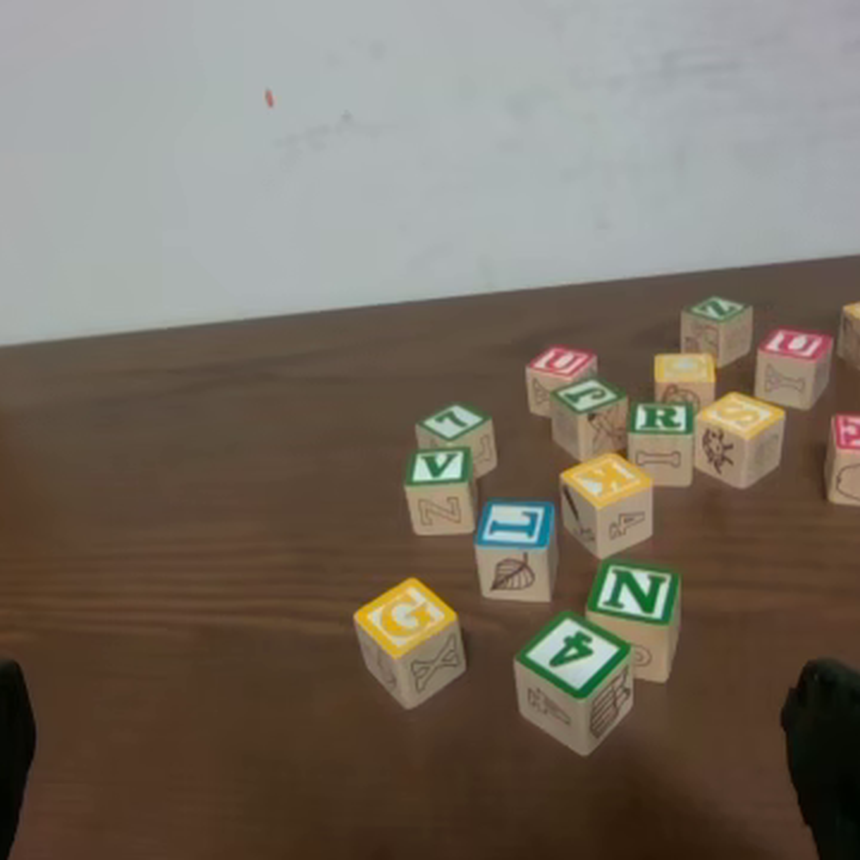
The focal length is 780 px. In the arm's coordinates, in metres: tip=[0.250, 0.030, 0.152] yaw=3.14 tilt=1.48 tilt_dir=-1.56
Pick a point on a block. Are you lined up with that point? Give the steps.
Block: at (574, 658)
Where the gripper would land if lowered vertically: below the picture
Error right in the picture ≈ 0.039 m
Error up in the picture ≈ 0.121 m
Picture right, in the arm's axes = (cos(yaw), sin(yaw)) = (cos(3.14), sin(3.14)) = (-1.000, 0.002)
Picture up, in the arm's axes = (-sin(yaw), cos(yaw)) = (-0.002, -1.000)
Move = error right × picture right + error up × picture up = 0.039 × (-1.000, 0.002) + 0.121 × (-0.002, -1.000) = (-0.039, -0.121) m
Target = tip + move = (0.250, 0.030) + (-0.039, -0.121) = (0.211, -0.091) m
Length of the move = √((-0.039)² + (-0.121)²) = 0.127 m
Lined up (within 0.02 m)? 0.127 ≥ 0.02, so no
